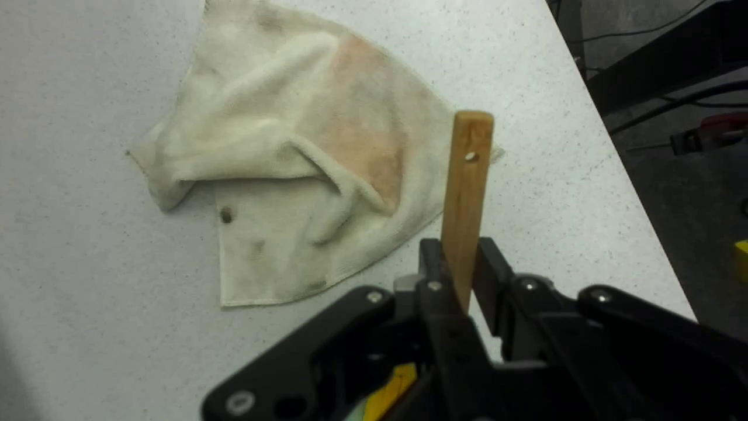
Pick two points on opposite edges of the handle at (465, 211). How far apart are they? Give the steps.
Physical size ≈ 1.4 cm
Endpoints: (444, 209), (481, 214)
Size in the image = sqrt((481 - 444)^2 + (214 - 209)^2) = 37 px
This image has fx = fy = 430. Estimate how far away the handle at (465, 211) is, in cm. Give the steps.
Distance from the camera = focal length * physical size / size in the image = 430 * 1.4 / 37 = 16.3 cm
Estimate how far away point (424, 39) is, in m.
0.355
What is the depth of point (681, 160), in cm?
115.7
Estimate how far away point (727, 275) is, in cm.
116.3
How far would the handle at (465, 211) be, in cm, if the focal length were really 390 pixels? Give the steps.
Distance from the camera = focal length * physical size / size in the image = 390 * 1.4 / 37 = 14.8 cm
